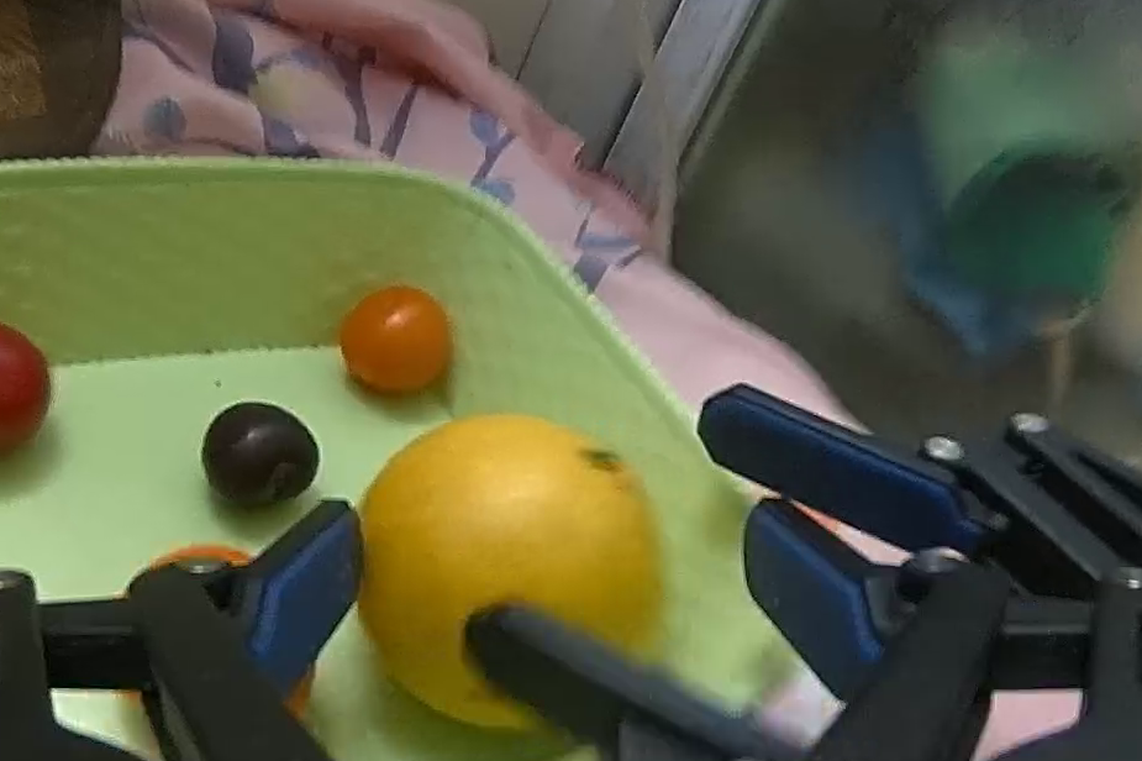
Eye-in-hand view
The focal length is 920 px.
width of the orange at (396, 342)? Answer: 0.031 metres
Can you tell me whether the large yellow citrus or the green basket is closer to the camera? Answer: The large yellow citrus
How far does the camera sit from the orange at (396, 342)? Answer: 0.246 metres
